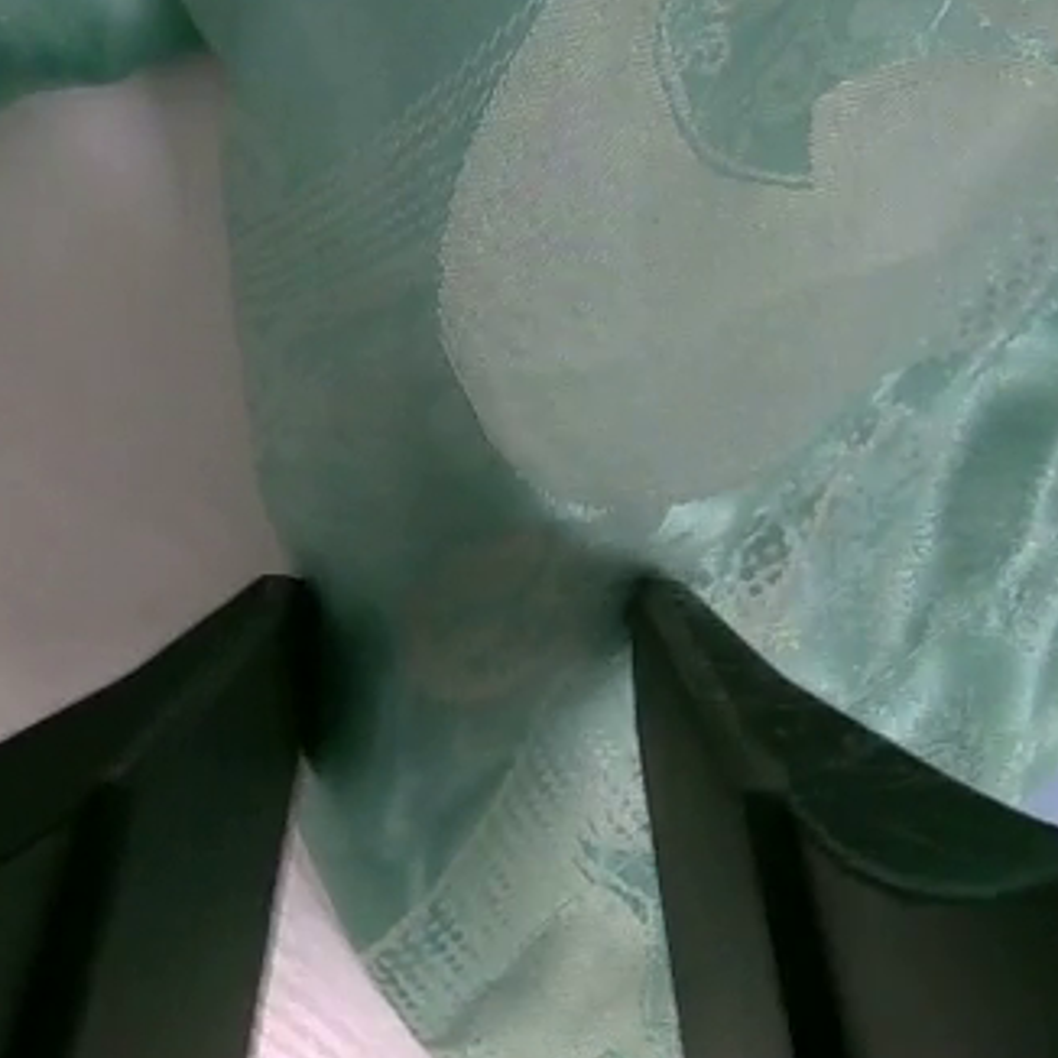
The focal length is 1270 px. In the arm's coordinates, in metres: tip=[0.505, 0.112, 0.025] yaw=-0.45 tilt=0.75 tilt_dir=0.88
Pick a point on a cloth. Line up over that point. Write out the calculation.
Cloth: at (881, 154)
Where the gripper would land: (462, 601)
Offset right in the image ≈ 0.036 m
Offset up in the image ≈ 0.050 m
Image right, in the arm's axes = (cos(yaw), sin(yaw)) = (cos(-0.45), sin(-0.45)) = (0.900, -0.435)
Image up, in the arm's axes = (-sin(yaw), cos(yaw)) = (0.435, 0.900)
Move = offset right × image right + offset up × image up = 0.036 × (0.900, -0.435) + 0.050 × (0.435, 0.900) = (0.054, 0.029) m
New position = tip + move = (0.505, 0.112) + (0.054, 0.029) = (0.559, 0.141) m
Distance to move = √(0.054² + 0.029²) = 0.061 m
Lined up already (within 0.02 m)? 0.061 ≥ 0.02, so no
